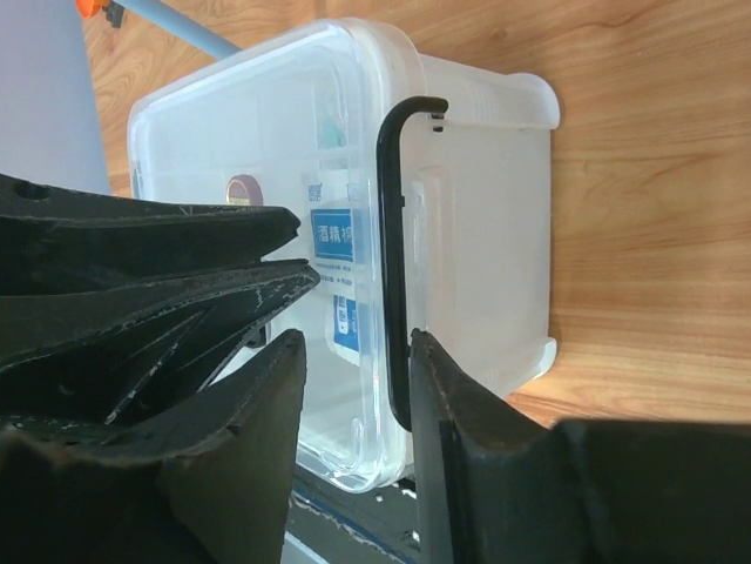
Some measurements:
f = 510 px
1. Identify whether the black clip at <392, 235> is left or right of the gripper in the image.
right
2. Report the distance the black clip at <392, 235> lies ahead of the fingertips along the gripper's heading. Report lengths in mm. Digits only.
26
